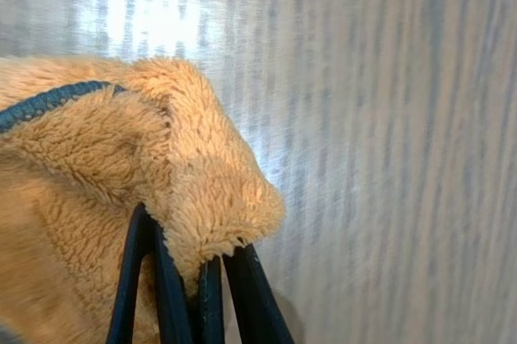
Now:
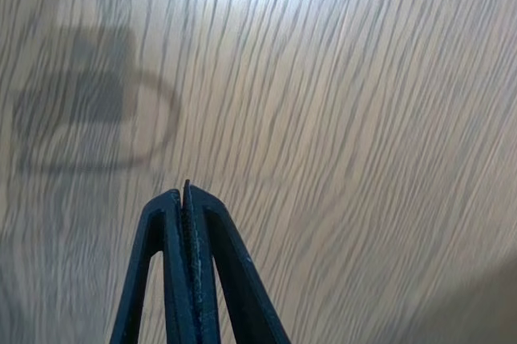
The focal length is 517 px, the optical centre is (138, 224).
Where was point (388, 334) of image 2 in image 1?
out of view
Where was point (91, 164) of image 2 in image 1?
out of view
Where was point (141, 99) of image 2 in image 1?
out of view
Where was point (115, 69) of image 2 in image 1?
out of view
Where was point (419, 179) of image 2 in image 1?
out of view
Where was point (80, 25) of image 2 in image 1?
out of view
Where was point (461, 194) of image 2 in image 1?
out of view
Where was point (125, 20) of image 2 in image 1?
out of view
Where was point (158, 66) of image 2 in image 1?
out of view
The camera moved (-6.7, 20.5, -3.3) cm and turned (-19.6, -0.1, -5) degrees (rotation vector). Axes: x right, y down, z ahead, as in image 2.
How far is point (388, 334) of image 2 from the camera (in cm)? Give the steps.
Same point in image 1: out of view, so can't triangulate
Depth ≈ 43.1 cm
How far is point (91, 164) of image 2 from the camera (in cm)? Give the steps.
Same point in image 1: out of view, so can't triangulate
Depth ≈ 34.8 cm
